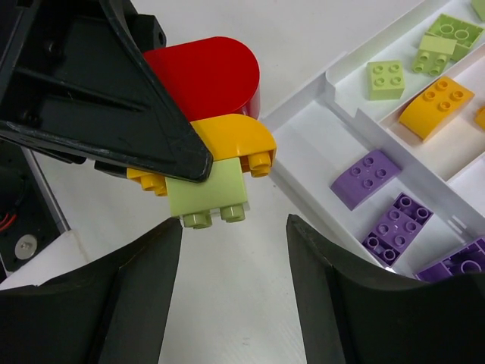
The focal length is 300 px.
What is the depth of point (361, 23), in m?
0.374
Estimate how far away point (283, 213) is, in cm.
30.9
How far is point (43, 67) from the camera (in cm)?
12.1
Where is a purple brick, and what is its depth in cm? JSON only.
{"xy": [367, 176], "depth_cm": 28.2}
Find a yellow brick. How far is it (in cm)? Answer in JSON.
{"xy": [435, 108], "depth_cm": 26.9}
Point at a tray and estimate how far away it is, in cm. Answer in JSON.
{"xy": [327, 125], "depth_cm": 33.1}
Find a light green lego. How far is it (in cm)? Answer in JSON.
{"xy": [192, 201], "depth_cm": 11.7}
